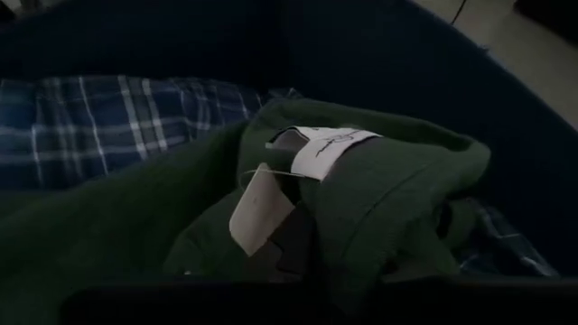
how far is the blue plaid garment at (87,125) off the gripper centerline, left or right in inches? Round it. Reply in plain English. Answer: 6in left or so.
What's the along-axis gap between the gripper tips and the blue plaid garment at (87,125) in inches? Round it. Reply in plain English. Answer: Close to 4in.
